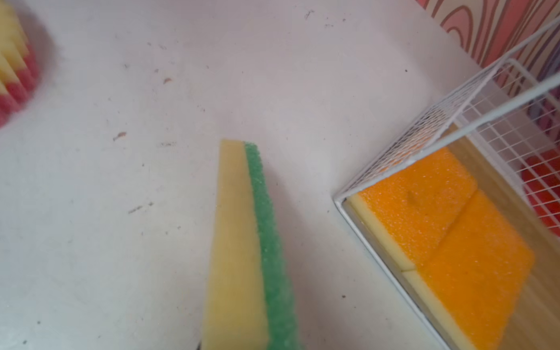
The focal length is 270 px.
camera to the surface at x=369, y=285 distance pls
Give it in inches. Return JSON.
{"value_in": 9.0}
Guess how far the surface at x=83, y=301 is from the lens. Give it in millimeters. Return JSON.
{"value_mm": 144}
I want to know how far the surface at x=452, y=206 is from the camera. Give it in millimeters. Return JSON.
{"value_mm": 252}
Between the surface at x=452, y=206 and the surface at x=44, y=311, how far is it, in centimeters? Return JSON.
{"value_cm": 30.6}
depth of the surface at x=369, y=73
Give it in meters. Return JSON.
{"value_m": 0.337}
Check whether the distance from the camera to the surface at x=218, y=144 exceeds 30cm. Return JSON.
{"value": false}
